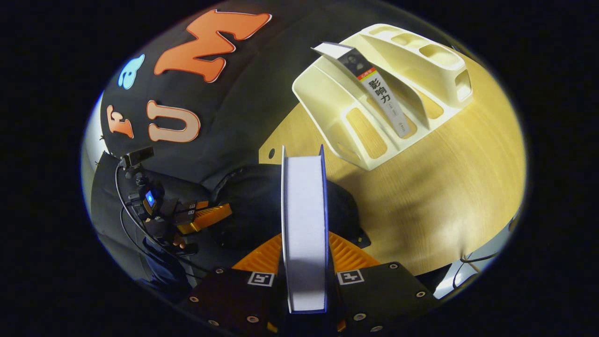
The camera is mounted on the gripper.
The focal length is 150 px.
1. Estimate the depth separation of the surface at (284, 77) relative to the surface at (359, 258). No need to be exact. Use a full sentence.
Depth-wise, the surface at (284, 77) exceeds the surface at (359, 258) by 38 centimetres.
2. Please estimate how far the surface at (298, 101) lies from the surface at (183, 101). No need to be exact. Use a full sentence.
The surface at (298, 101) and the surface at (183, 101) are 51 centimetres apart.
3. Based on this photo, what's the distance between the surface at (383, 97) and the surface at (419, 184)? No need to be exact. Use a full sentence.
In the real scene, the surface at (383, 97) and the surface at (419, 184) are separated by 18 centimetres, point to point.
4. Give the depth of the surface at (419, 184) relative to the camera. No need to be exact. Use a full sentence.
The distance between the lens and the surface at (419, 184) is 21 centimetres.
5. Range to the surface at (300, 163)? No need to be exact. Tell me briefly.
The depth at the surface at (300, 163) is 13 centimetres.
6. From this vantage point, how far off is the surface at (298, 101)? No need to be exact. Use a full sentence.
Along the camera's viewing axis, the surface at (298, 101) is 61 centimetres out.
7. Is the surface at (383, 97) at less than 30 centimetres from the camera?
Yep
